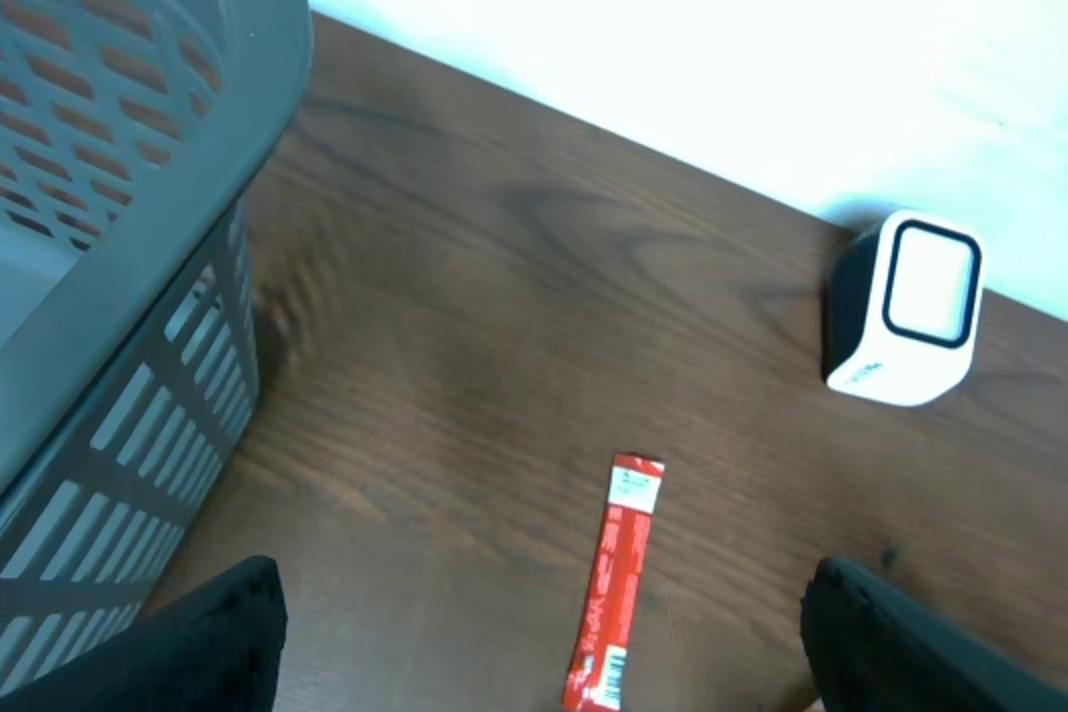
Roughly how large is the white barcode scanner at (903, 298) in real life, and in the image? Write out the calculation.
Actual size ≈ 13.9 cm
Opposite edges: (890, 402), (914, 213)
Size in the image = √((914 - 890)² + (402 - 213)²) = 191 px
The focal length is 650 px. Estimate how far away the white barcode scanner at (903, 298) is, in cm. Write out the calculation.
Distance = focal length × actual size / size in the image = 650 × 13.9 / 191 = 47.3 cm
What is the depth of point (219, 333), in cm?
26.4
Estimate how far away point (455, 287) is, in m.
0.454
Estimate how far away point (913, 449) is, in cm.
49.6
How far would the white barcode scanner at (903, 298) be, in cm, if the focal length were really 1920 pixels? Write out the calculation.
Distance = focal length × actual size / size in the image = 1920 × 13.9 / 191 = 139.7 cm
